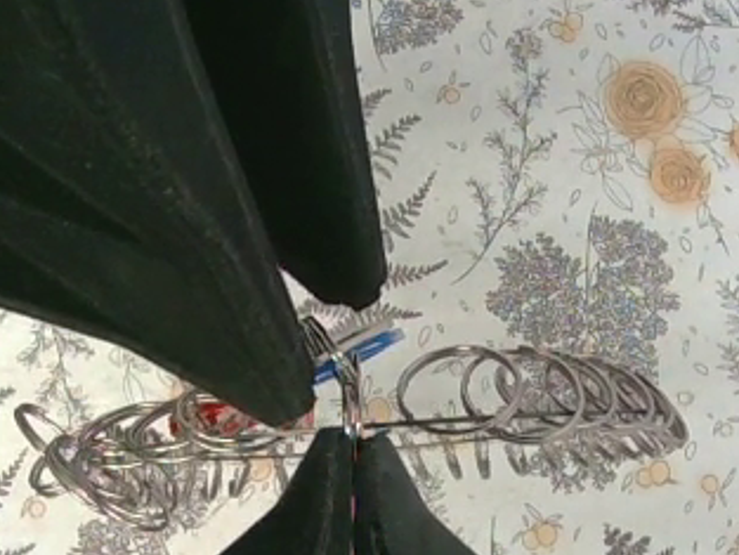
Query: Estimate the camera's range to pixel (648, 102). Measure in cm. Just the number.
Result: 45.6
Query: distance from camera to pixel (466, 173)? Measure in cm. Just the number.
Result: 44.7
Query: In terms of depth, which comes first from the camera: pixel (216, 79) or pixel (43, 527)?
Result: pixel (216, 79)
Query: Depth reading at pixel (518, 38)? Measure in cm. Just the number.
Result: 46.1
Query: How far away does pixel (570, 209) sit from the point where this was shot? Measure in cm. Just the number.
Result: 44.5
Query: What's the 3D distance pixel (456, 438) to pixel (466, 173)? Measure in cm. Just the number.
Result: 12.6
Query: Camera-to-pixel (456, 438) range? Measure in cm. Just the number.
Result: 42.3
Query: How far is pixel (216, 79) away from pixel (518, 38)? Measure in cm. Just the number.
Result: 35.2
